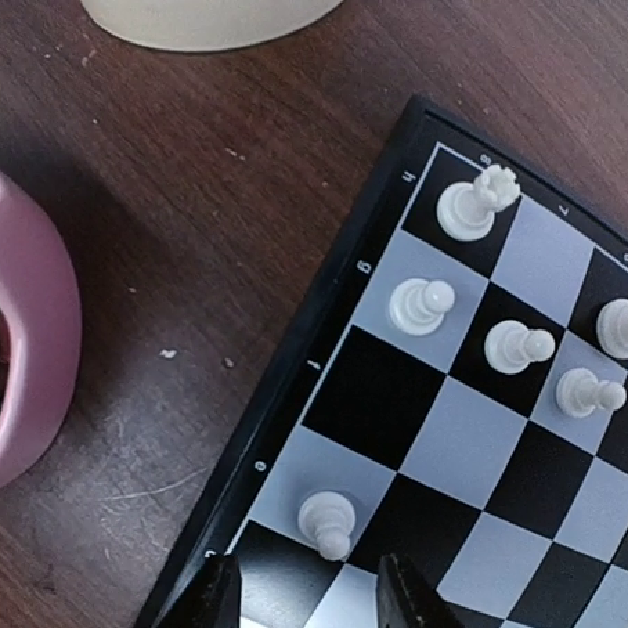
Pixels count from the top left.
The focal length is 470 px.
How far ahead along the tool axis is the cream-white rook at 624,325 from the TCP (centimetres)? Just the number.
5.3
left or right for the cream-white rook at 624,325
right
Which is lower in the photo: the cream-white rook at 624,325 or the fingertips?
the fingertips
